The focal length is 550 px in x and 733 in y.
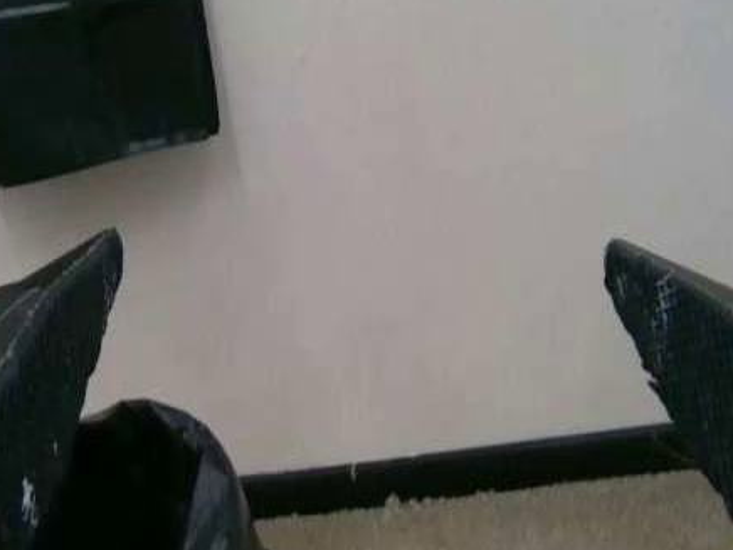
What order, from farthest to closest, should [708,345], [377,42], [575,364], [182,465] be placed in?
[575,364] > [377,42] > [182,465] > [708,345]

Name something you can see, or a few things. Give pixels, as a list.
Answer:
- garbage bag (145,503)

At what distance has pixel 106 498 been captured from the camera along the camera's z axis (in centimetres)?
45.1

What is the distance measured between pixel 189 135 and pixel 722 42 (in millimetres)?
534

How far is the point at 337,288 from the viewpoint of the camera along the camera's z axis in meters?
0.64

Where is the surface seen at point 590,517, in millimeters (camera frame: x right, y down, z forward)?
(266, 217, 705)

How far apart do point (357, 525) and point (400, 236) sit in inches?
11.70

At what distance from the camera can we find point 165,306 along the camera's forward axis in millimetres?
634

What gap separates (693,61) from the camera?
57.7 cm

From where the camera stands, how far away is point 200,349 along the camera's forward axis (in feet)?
2.15

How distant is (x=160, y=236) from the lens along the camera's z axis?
1.978 feet

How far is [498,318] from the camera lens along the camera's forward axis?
662mm

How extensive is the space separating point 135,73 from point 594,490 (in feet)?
2.15

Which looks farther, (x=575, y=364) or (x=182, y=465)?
(x=575, y=364)

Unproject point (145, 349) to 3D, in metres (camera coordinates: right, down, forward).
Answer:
(-0.276, 0.069, 0.652)

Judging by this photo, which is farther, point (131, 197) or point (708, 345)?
point (131, 197)

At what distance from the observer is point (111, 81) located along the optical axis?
0.49m

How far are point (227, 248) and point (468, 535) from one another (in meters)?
0.39
